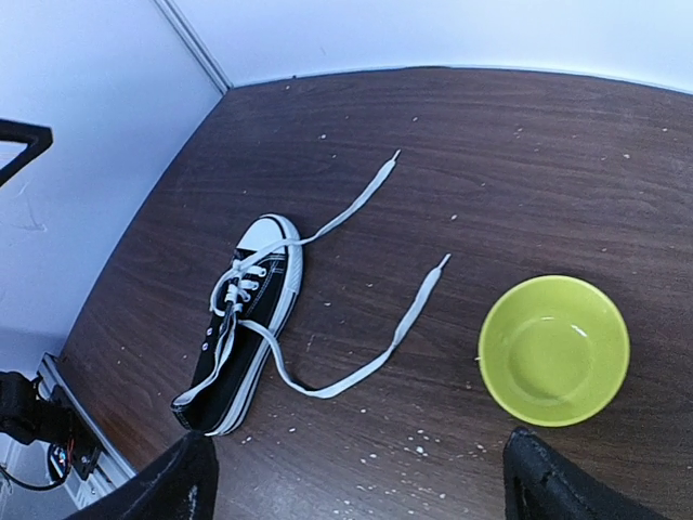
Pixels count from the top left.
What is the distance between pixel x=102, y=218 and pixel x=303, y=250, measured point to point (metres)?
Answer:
0.483 m.
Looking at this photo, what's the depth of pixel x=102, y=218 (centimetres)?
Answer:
61.1 cm.
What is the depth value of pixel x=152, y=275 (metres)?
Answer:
0.512 m.
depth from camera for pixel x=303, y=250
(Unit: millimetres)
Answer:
423 mm.
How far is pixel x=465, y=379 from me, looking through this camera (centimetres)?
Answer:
28.9 cm.
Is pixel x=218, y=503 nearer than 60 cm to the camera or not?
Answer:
Yes.
